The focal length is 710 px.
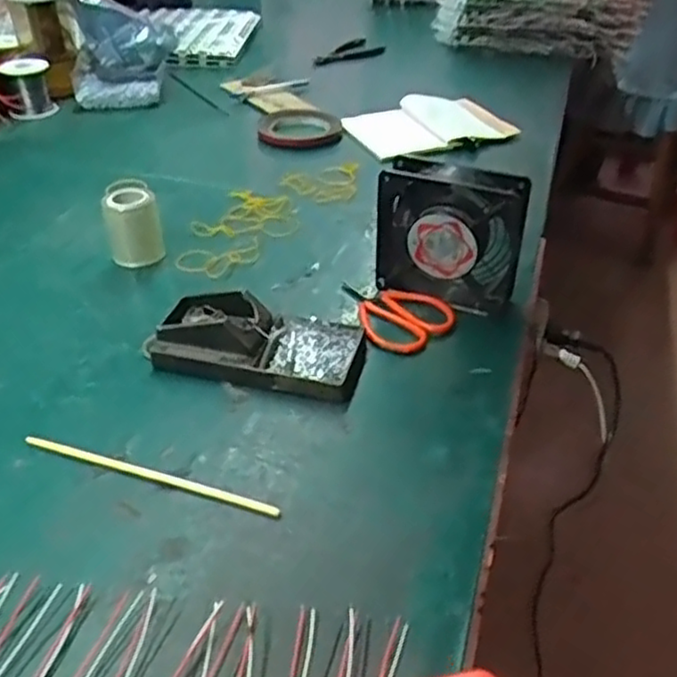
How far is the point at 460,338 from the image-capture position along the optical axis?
0.612 metres

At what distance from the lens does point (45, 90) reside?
1.047 m

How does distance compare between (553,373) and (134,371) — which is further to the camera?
(553,373)

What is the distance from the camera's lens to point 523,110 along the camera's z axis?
1106 millimetres

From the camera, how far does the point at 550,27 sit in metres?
1.299

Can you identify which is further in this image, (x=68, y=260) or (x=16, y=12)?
(x=16, y=12)

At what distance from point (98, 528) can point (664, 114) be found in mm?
2142

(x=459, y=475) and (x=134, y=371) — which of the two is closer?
(x=459, y=475)

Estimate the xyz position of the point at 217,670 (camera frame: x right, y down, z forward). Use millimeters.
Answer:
(-64, 175, 374)

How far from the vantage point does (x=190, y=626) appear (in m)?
0.394

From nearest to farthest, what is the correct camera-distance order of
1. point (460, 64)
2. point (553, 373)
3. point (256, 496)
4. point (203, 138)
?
point (256, 496)
point (553, 373)
point (203, 138)
point (460, 64)

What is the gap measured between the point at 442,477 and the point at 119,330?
31.0cm

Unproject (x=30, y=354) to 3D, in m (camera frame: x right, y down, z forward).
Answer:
(-0.255, 0.014, 0.587)

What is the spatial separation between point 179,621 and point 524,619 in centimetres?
58.8

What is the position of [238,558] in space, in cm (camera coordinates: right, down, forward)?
(-6.1, 13.4, 43.0)

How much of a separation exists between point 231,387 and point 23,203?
0.426 metres

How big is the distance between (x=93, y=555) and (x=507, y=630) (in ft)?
2.013

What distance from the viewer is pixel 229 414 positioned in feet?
1.727

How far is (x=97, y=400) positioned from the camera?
544 mm

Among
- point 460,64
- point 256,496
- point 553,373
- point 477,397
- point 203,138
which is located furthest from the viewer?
point 460,64

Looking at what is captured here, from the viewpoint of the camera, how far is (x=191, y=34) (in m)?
1.324

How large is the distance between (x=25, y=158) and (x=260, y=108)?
34.0 cm

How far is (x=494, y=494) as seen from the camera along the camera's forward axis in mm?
478
